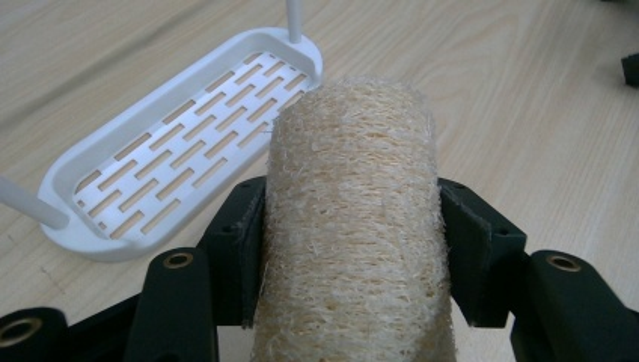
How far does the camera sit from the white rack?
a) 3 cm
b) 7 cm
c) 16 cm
c) 16 cm
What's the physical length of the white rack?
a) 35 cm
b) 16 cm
b) 16 cm
